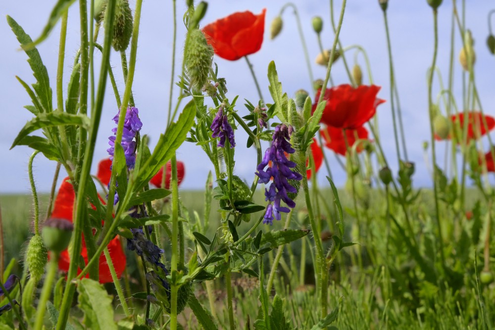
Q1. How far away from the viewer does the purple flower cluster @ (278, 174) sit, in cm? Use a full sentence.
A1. Measured from the camera, the purple flower cluster @ (278, 174) is 32.3 centimeters away.

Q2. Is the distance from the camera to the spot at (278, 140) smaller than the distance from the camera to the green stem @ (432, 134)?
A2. yes

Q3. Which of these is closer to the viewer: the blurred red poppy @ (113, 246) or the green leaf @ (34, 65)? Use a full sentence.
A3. Looking at the blurred red poppy @ (113, 246) and the green leaf @ (34, 65), what sits nearer the lens is the green leaf.

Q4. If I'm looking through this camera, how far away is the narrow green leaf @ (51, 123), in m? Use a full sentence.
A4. The estimated depth of the narrow green leaf @ (51, 123) from the camera is 0.279 meters.

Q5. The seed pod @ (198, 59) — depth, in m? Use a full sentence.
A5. The distance between the lens and the seed pod @ (198, 59) is 0.307 meters.

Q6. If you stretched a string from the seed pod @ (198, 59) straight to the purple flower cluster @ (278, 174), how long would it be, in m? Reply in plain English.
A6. Straight-line distance, the seed pod @ (198, 59) to the purple flower cluster @ (278, 174): 0.057 meters.

